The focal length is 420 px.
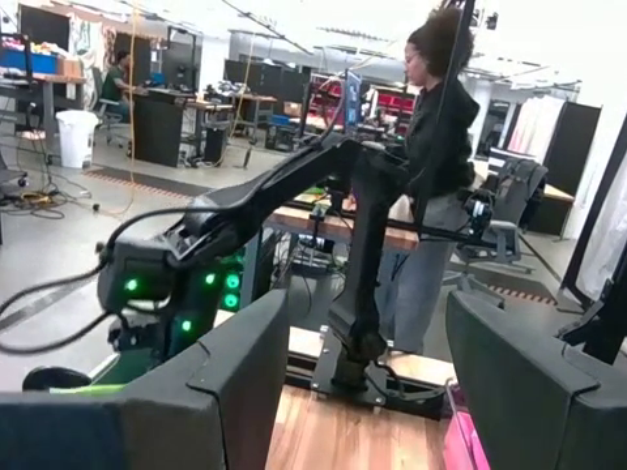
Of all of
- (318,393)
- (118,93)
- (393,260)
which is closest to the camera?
(318,393)

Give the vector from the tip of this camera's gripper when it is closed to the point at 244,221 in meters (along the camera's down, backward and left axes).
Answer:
(-0.036, -0.383, 0.094)

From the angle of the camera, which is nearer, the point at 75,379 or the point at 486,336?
the point at 486,336

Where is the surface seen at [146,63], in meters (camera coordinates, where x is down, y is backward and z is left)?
(-2.163, -5.425, 2.089)

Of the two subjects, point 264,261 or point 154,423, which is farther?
point 264,261

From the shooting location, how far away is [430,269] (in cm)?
175.5

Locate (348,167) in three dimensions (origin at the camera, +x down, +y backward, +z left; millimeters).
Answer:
(-88, -554, -46)

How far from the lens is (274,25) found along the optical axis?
17.124 feet

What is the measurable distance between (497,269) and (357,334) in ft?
12.349

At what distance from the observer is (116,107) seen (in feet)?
18.327

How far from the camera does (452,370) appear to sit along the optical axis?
2.755 ft

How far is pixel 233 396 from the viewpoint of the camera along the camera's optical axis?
2.42 inches

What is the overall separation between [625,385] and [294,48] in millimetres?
5749

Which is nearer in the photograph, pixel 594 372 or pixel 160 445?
pixel 160 445

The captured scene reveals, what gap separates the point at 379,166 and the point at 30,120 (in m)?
5.439

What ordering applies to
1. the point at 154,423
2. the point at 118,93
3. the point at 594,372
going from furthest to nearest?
the point at 118,93
the point at 594,372
the point at 154,423

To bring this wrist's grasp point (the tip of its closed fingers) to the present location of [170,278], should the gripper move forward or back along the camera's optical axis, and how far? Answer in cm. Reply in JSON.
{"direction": "forward", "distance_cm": 35.8}

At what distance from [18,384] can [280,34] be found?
467.9 cm

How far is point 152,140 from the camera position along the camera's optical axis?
5612mm

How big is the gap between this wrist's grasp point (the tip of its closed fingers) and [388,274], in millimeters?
1665

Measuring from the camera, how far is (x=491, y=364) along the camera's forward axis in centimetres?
8.1

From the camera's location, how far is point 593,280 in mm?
3274

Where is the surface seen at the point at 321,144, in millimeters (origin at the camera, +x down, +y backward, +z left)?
(-115, -540, -12)

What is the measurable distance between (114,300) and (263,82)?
5501mm

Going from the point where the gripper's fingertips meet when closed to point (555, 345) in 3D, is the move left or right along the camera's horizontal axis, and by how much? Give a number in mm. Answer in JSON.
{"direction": "right", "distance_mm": 28}

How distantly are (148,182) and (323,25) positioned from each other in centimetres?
279.6

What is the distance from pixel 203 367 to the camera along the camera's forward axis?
0.066 meters
